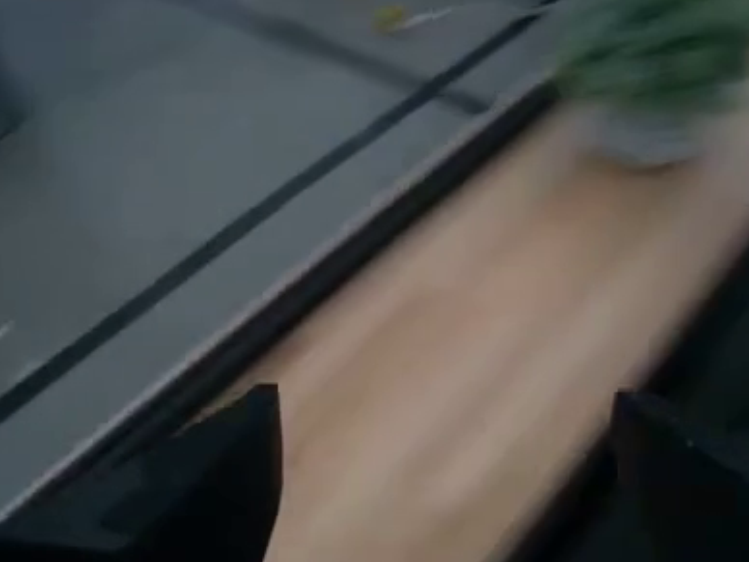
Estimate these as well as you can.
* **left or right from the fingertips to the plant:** right
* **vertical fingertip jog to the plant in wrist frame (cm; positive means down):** -9.0
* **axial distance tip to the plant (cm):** 31.3
